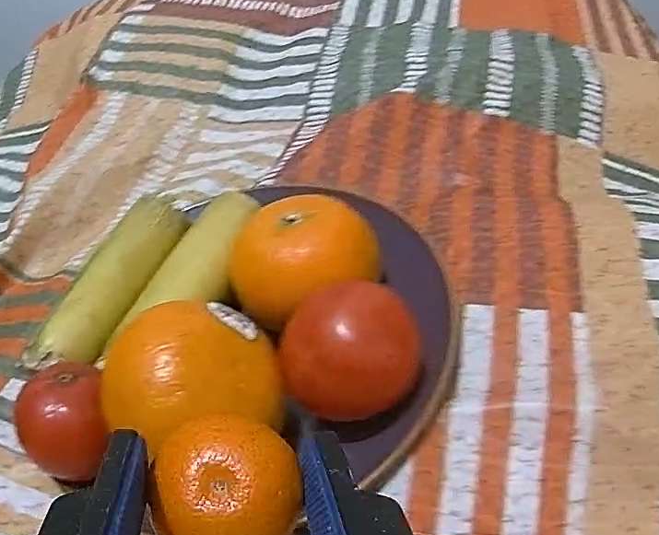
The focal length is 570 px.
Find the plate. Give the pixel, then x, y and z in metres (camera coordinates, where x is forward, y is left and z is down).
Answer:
(426,292), at (0.234, -0.040, 0.010)

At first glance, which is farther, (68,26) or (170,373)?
(68,26)

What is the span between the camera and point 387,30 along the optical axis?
44.3cm

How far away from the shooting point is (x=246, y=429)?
11.4 cm

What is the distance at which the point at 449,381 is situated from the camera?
0.215 m

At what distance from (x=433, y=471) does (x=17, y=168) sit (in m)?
0.414

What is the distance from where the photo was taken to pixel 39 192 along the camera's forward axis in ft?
1.113

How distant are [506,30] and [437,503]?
1.248 ft

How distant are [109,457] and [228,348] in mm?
88

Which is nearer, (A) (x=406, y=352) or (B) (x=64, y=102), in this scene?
(A) (x=406, y=352)

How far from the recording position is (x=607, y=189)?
0.339 m

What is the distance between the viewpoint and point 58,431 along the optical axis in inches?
7.15

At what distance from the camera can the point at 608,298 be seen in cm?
23.5

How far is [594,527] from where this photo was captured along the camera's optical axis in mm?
171

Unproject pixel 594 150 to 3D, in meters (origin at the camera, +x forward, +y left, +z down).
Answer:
(0.356, -0.183, -0.081)

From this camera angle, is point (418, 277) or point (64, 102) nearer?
point (418, 277)

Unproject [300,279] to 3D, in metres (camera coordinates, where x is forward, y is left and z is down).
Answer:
(0.221, 0.011, 0.005)

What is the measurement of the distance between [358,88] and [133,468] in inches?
14.04
